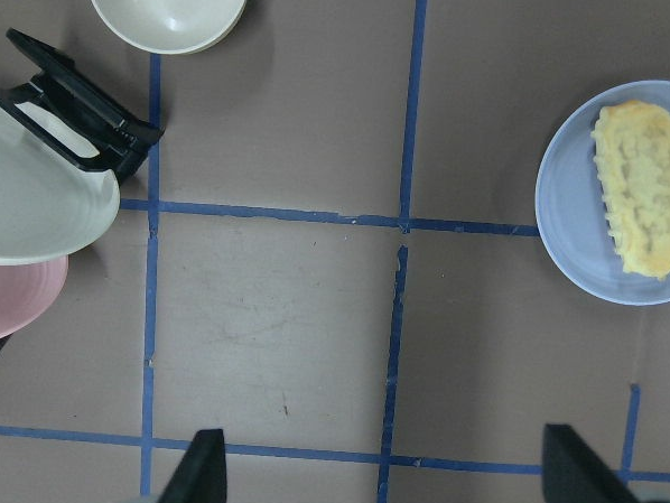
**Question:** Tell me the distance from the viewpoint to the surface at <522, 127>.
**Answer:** approx. 480 millimeters

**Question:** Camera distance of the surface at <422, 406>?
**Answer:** approx. 515 millimeters

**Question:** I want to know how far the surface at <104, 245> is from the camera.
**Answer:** approx. 503 millimeters

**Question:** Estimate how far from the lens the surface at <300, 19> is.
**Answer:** approx. 473 millimeters

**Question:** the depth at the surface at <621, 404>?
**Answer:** approx. 509 millimeters

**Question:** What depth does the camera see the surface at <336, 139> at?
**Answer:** approx. 485 millimeters

